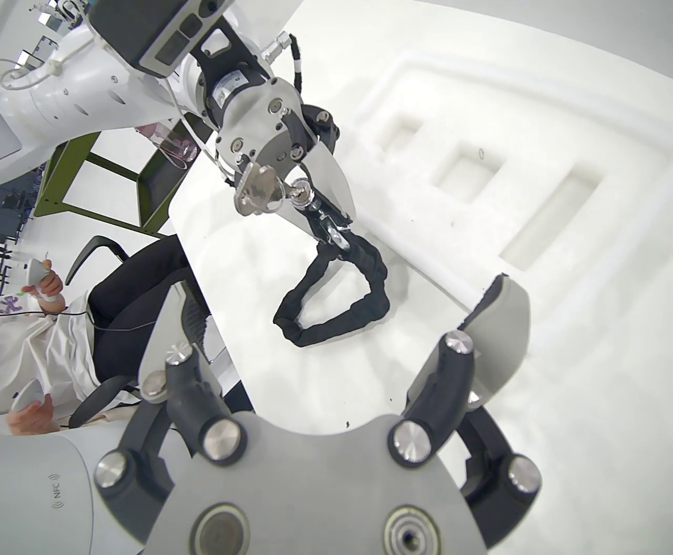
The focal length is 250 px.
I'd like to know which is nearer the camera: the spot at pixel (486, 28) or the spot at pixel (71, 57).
spot at pixel (71, 57)
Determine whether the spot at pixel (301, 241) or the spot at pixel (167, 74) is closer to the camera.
spot at pixel (167, 74)
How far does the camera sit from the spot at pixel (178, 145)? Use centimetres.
93.3
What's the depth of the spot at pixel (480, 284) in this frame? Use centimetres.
21.4
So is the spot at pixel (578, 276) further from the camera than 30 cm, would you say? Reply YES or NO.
NO
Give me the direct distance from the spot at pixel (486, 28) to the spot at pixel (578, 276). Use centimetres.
30.4
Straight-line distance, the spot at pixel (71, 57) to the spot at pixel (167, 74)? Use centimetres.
19.9
